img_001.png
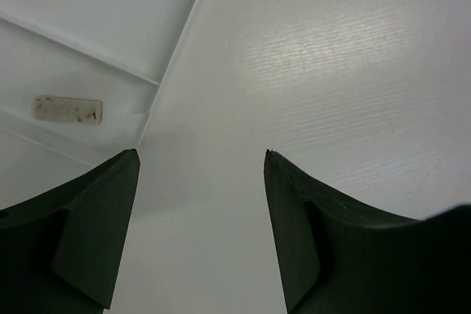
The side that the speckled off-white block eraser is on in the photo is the left.
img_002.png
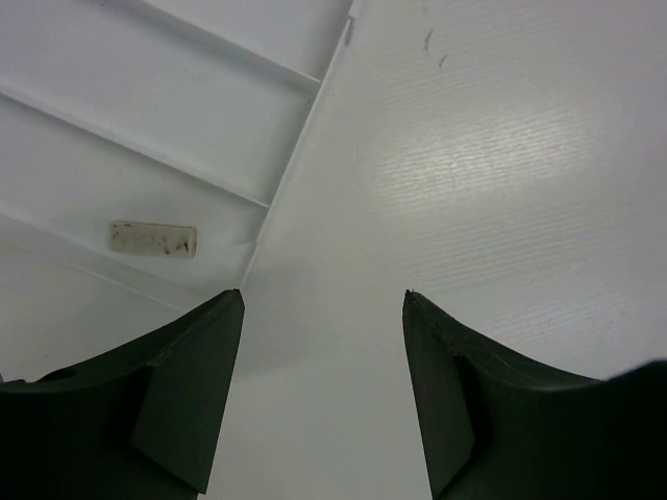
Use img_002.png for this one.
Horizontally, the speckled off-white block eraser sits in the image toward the left.
